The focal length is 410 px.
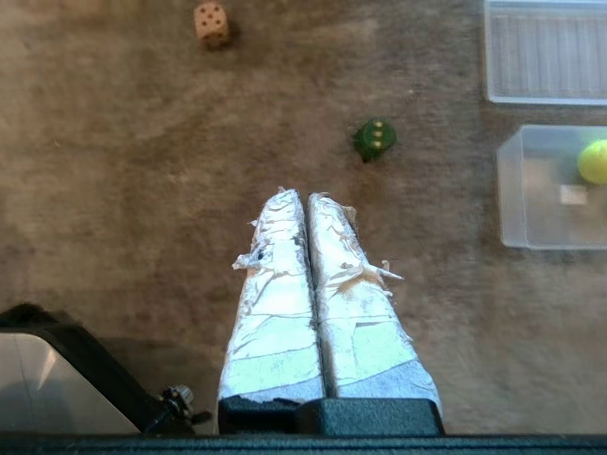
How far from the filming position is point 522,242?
0.628m

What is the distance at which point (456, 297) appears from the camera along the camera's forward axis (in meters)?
0.663

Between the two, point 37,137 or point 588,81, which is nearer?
point 37,137

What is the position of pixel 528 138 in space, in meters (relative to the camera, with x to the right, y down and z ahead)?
(0.351, -0.140, 0.671)

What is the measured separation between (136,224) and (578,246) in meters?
0.709

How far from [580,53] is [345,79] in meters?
0.397

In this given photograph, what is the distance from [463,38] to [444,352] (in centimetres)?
52.0

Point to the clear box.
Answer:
(532, 208)

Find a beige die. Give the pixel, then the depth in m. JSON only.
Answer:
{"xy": [211, 24], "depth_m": 0.631}

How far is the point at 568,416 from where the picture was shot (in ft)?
2.164

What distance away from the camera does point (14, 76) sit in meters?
0.646

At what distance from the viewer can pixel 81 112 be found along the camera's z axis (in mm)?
648

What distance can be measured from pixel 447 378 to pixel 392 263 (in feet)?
0.636

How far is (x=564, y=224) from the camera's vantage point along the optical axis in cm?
69.1

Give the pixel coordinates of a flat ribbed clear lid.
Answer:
(570, 52)

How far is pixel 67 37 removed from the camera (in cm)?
66.0

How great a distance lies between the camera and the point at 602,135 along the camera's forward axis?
2.252ft

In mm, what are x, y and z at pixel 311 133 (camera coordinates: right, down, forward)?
(12, -153, 675)

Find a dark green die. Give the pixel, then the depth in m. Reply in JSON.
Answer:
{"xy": [374, 139], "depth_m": 0.624}
